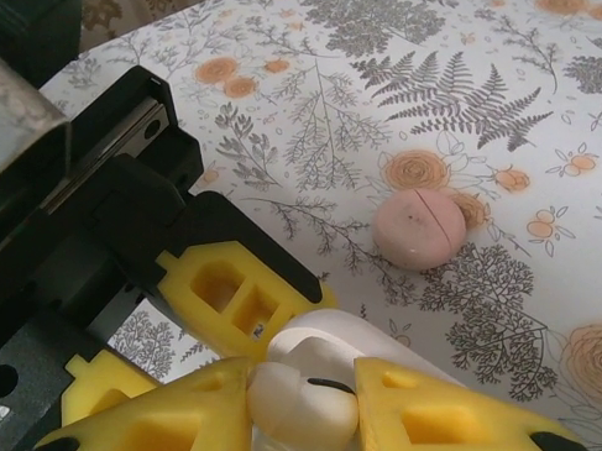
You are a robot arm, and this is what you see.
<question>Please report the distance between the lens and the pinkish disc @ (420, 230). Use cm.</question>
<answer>25.2</answer>
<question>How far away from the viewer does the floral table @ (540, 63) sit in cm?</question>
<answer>35.7</answer>
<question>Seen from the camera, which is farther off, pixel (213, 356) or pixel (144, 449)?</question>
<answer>pixel (213, 356)</answer>
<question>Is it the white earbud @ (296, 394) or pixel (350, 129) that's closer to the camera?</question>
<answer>white earbud @ (296, 394)</answer>
